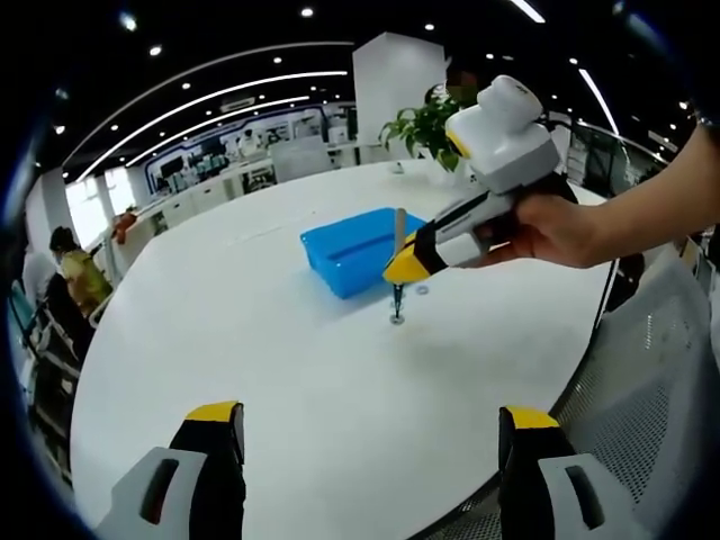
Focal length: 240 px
**Question:** Next: pixel (456, 473) or pixel (330, 241), which is closer to the camera?
**Answer:** pixel (456, 473)

**Question:** Tell which is farther away: pixel (403, 267) or pixel (430, 325).
**Answer:** pixel (430, 325)

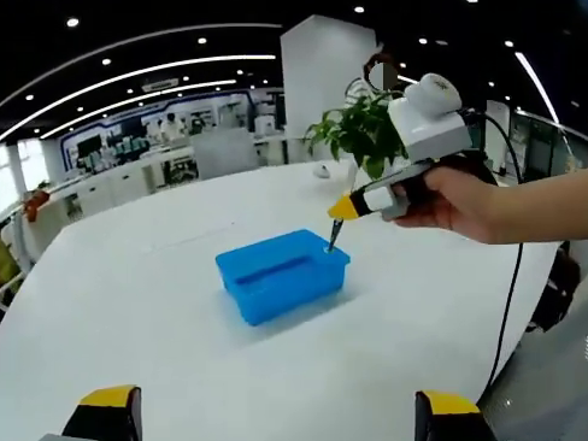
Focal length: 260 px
**Question:** Next: pixel (475, 354) or pixel (98, 397), which is closer to the camera?
**Answer:** pixel (98, 397)

**Question:** Tell which is farther away: pixel (388, 316) or pixel (211, 424).
**Answer:** pixel (388, 316)

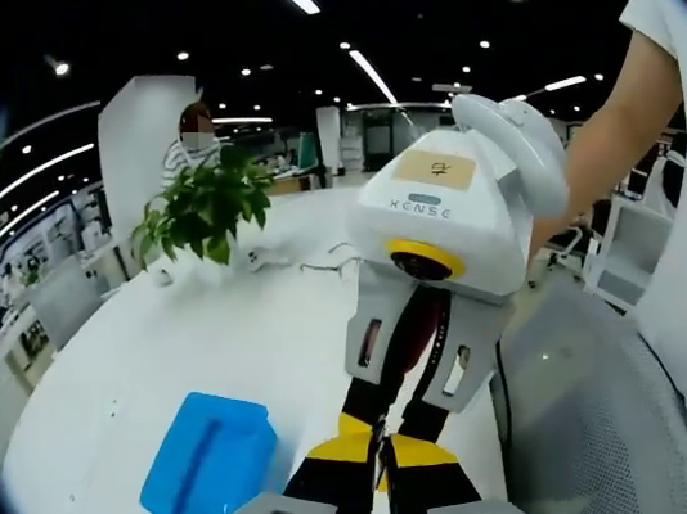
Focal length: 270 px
**Question:** Next: pixel (354, 225) or pixel (329, 279), which is closer to the camera?
**Answer:** pixel (354, 225)

**Question:** Tell which is farther away: pixel (184, 459) or pixel (525, 226).
**Answer:** pixel (184, 459)

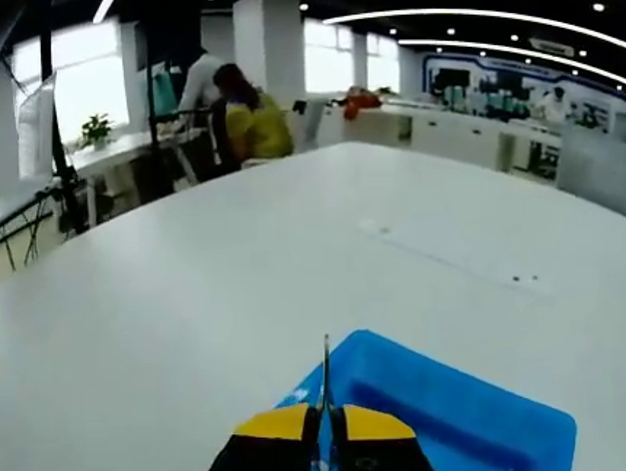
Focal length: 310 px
**Question:** Next: pixel (516, 317) or pixel (312, 63), which is closer to the camera?
**Answer:** pixel (516, 317)

**Question:** Tell which is farther away: pixel (248, 274) or pixel (535, 91).
**Answer:** pixel (535, 91)

